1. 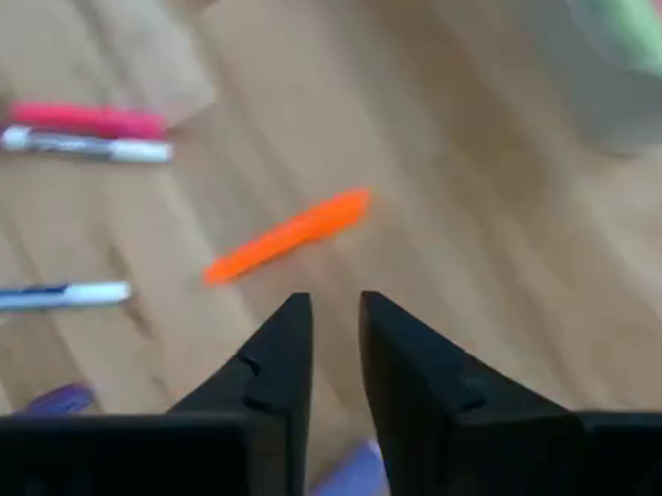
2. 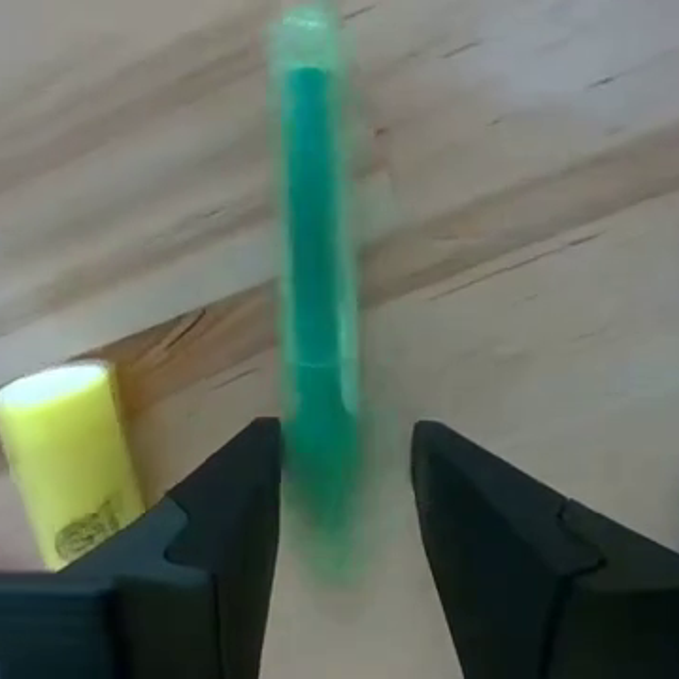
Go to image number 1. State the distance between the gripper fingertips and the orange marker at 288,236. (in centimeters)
roughly 12.8 cm

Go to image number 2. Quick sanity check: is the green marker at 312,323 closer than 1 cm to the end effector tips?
no

